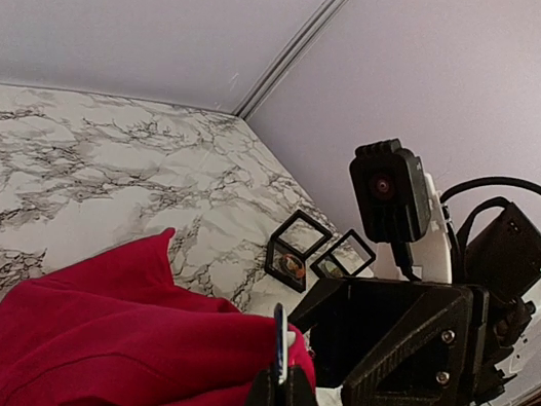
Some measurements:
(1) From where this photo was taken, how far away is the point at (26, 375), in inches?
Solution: Around 6 in.
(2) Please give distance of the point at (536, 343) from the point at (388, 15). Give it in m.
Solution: I get 0.72 m.
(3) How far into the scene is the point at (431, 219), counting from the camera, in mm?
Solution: Approximately 173 mm.
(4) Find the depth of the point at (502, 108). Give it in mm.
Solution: It's roughly 584 mm from the lens.
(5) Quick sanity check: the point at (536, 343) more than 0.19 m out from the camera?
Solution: Yes.
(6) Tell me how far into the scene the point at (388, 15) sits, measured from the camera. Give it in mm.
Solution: 686 mm from the camera.
